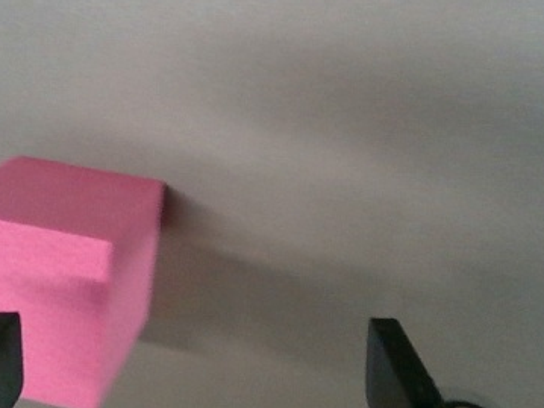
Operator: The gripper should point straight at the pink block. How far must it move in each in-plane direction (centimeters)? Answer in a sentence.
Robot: In the wrist camera view, aligning the jaws with the pink block takes a move of 4.3 centimetres to the left and 2.7 centimetres up.
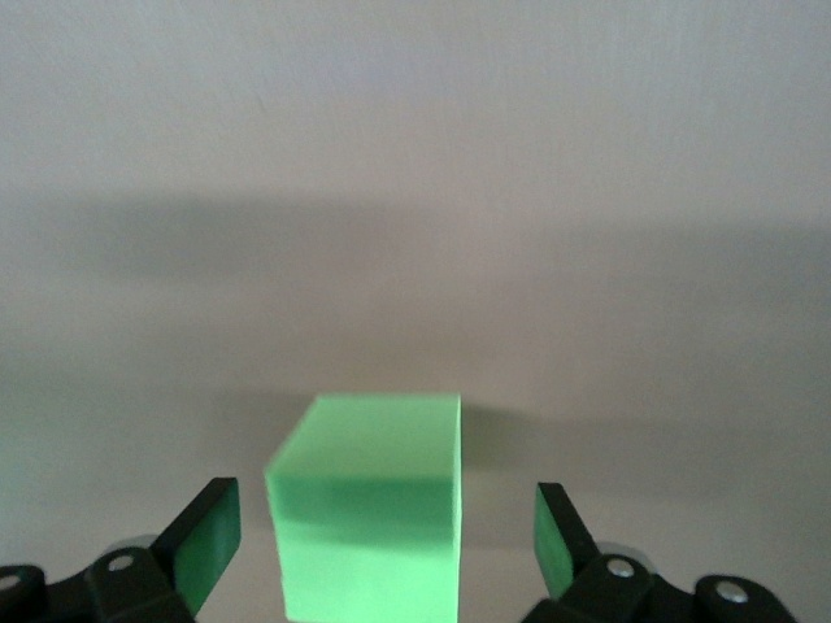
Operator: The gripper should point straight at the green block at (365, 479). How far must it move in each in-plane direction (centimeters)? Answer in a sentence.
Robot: In the wrist camera view, aligning the jaws with the green block at (365, 479) takes a move of 0.5 centimetres to the left and 1.8 centimetres up.
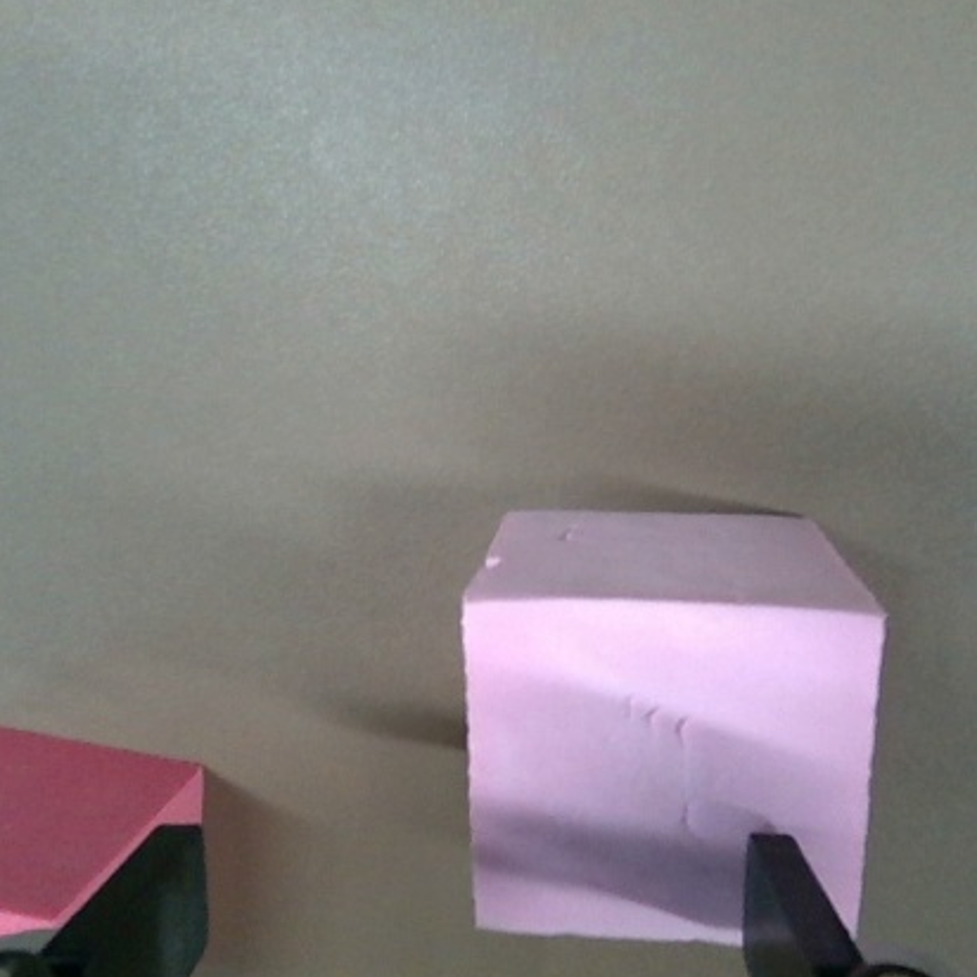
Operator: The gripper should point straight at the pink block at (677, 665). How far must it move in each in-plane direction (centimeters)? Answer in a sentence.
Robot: In the wrist camera view, aligning the jaws with the pink block at (677, 665) takes a move of 3.2 centimetres to the right and 4.4 centimetres up.
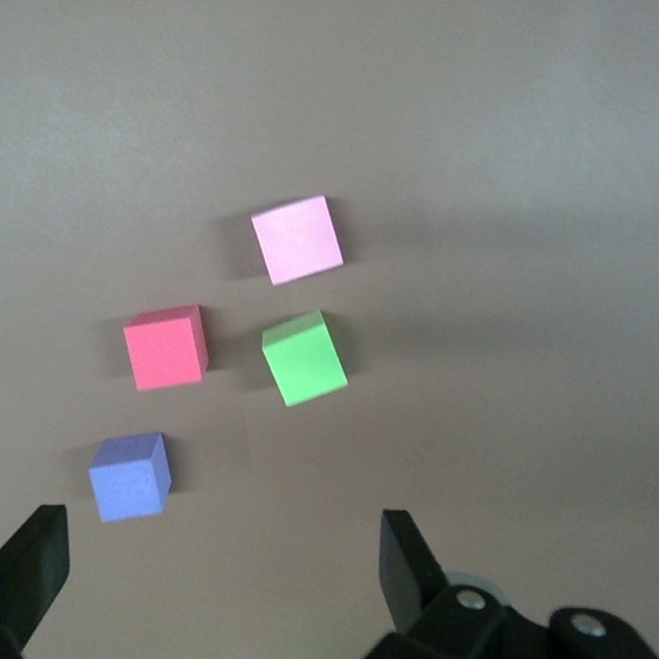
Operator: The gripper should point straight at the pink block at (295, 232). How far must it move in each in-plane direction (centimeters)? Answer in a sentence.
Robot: In the wrist camera view, aligning the jaws with the pink block at (295, 232) takes a move of 4.1 centimetres to the right and 12.3 centimetres up.
